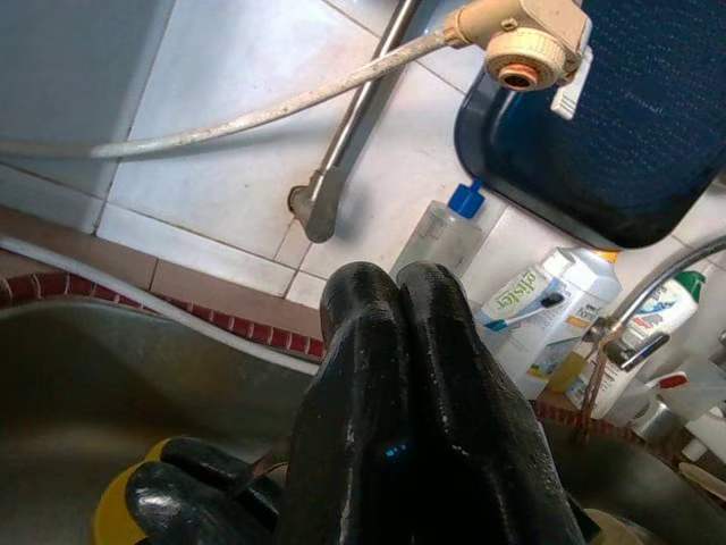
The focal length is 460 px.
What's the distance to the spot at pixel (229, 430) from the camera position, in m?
About 0.447 metres.

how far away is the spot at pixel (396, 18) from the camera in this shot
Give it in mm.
About 374 millimetres.

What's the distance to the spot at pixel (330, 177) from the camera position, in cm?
About 38.4 centimetres.

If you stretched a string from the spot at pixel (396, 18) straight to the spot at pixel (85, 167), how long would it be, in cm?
About 29.1 centimetres.

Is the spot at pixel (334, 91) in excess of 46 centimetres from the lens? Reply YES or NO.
NO.

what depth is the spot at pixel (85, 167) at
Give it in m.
About 0.385 metres.

